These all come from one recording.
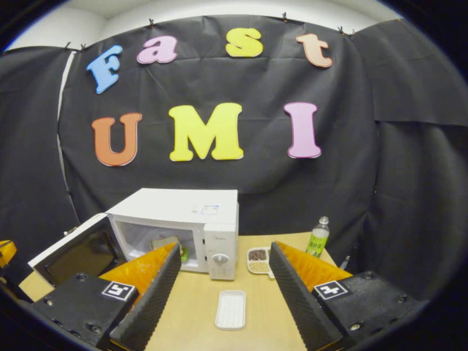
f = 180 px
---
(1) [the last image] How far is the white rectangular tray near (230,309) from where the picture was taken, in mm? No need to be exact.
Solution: 360 millimetres
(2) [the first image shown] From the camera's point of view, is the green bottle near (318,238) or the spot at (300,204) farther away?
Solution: the spot at (300,204)
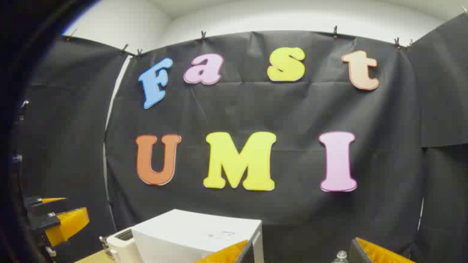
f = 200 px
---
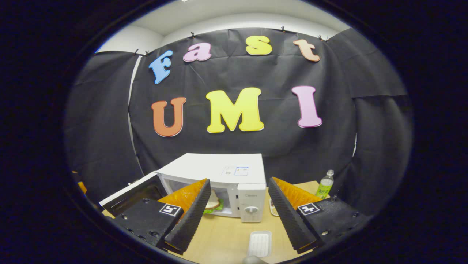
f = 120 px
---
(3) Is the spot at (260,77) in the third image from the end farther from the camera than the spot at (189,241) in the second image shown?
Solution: yes
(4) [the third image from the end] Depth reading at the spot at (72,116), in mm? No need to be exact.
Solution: 641 millimetres
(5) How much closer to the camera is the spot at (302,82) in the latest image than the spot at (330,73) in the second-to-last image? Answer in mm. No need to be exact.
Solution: 256 millimetres
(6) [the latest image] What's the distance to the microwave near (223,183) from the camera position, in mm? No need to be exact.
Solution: 333 millimetres
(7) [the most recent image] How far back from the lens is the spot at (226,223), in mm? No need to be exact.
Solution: 358 millimetres
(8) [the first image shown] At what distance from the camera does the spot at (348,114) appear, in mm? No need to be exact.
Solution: 736 millimetres
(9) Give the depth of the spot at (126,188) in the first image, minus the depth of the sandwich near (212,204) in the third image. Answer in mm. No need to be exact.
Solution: 392 millimetres
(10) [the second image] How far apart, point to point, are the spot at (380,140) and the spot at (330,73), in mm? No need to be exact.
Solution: 456 millimetres
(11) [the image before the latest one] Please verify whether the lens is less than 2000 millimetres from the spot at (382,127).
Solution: yes
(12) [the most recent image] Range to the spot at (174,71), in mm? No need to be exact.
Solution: 663 millimetres
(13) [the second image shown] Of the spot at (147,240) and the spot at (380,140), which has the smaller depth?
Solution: the spot at (147,240)
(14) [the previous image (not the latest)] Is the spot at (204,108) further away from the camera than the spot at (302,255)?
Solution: yes
